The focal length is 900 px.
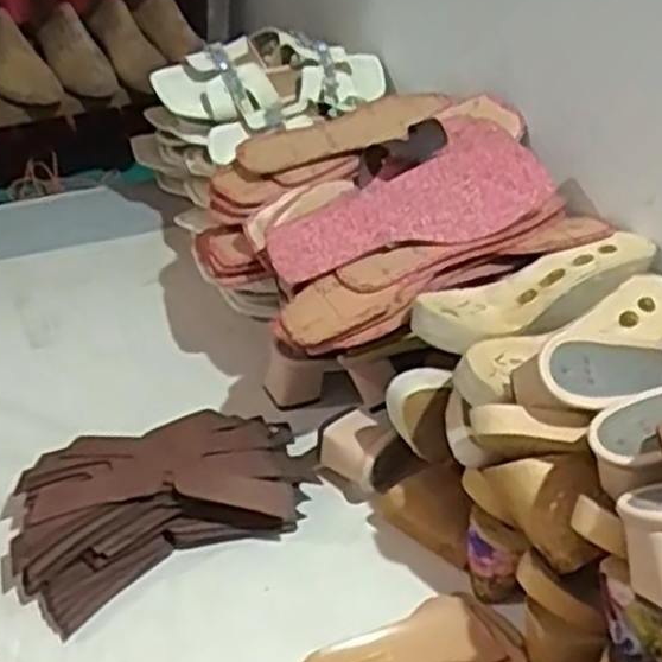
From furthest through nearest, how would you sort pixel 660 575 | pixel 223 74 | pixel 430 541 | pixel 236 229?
pixel 223 74 → pixel 236 229 → pixel 430 541 → pixel 660 575

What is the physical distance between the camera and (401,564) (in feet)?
2.56

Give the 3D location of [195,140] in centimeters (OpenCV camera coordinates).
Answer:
(-15.4, -21.6, 103.0)

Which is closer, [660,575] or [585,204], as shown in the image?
[660,575]

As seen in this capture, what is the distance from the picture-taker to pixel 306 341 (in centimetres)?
76.5

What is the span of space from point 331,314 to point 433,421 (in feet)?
0.41

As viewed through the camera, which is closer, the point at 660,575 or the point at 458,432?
the point at 660,575

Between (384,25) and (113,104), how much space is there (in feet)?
1.36

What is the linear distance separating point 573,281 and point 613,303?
0.132 ft

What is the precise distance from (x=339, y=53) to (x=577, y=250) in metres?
0.41

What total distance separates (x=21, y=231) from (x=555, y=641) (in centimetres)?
75.4

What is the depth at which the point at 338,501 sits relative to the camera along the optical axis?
82.1 centimetres

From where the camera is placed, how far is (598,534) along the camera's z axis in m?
0.58

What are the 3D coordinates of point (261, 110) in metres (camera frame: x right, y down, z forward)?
(-0.076, -0.242, 1.000)

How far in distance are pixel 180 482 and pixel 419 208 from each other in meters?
0.32

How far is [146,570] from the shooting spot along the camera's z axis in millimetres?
745

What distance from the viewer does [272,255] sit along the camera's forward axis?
2.656 feet

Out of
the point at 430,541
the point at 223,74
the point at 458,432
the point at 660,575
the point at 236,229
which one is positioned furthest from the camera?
the point at 223,74

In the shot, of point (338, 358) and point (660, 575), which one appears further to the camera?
point (338, 358)

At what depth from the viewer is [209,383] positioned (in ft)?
3.07

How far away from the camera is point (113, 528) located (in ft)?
2.38

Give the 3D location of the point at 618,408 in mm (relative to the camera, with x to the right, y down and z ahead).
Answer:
(191, 51, 598)

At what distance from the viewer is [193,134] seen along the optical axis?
40.22 inches
